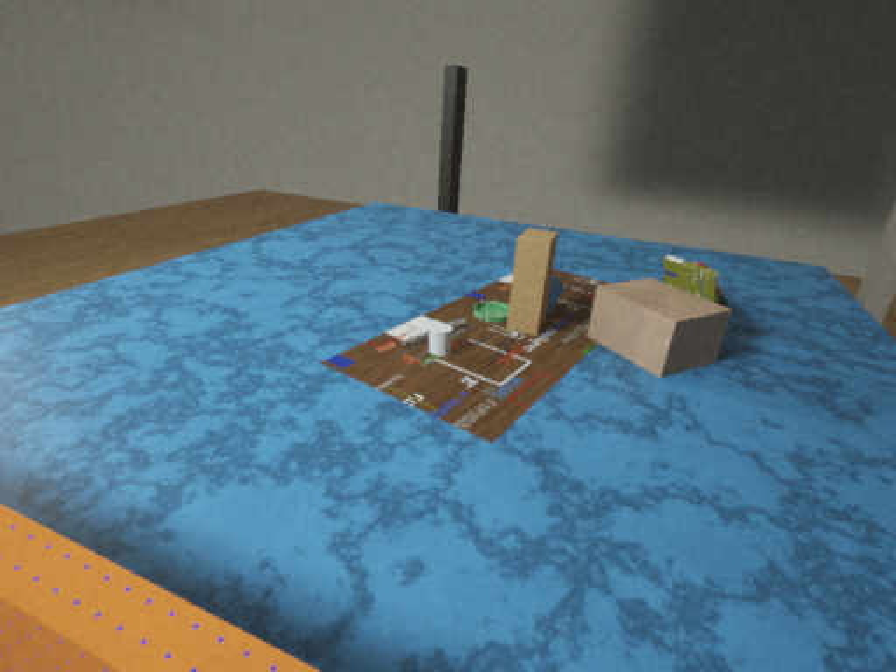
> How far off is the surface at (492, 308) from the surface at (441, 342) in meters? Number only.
0.15
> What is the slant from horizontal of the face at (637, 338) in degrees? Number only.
90
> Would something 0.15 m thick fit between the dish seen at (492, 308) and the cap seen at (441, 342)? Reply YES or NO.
NO
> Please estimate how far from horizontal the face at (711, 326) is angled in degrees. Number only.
90
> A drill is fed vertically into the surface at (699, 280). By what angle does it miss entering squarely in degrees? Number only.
68
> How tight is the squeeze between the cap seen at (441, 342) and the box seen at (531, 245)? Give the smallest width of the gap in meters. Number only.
0.09
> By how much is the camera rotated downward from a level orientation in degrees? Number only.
25
